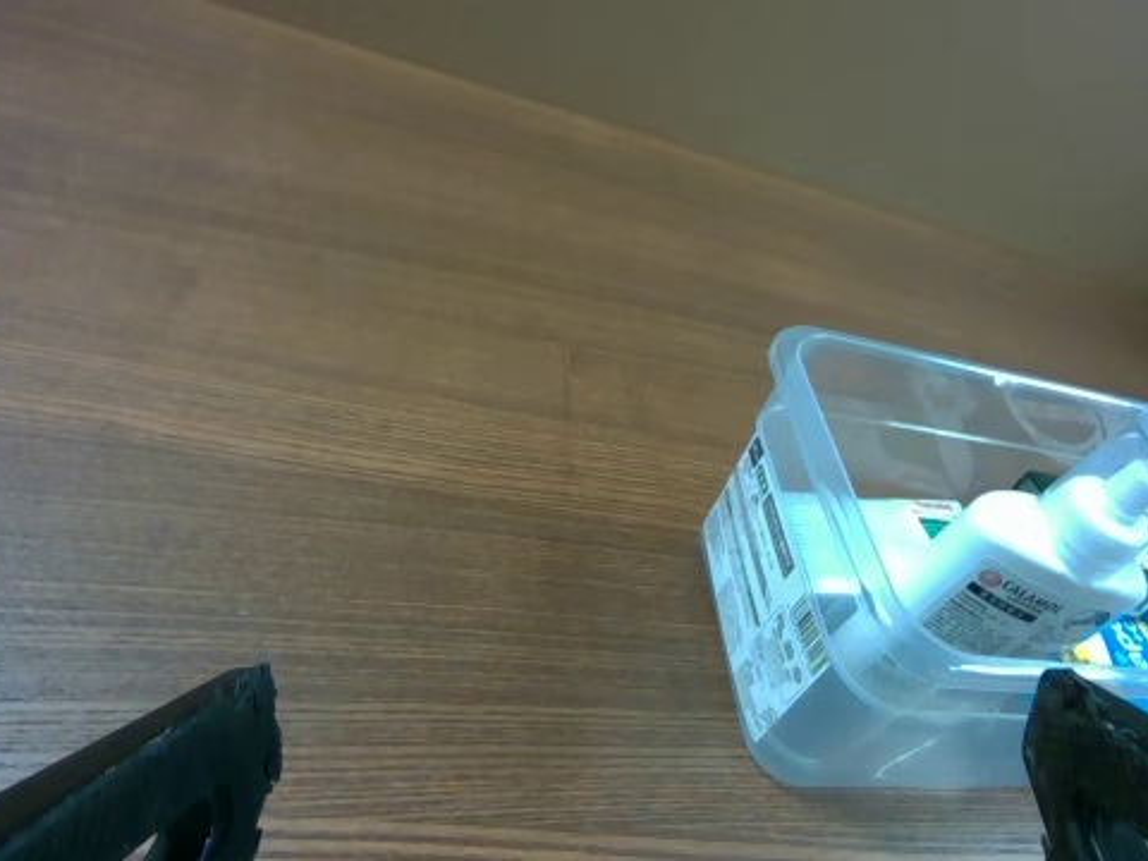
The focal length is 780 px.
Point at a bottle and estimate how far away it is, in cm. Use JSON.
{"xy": [1029, 575], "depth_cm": 22.5}
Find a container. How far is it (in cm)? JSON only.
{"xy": [890, 422], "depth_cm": 30.3}
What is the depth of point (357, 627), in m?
0.244
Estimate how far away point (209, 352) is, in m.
0.300
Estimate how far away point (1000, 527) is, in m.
0.227
